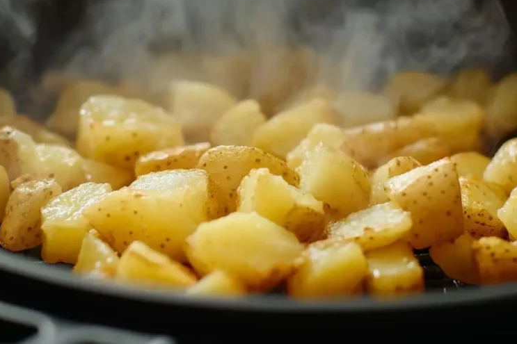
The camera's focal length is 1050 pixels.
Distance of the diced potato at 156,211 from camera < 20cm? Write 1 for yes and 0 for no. 0
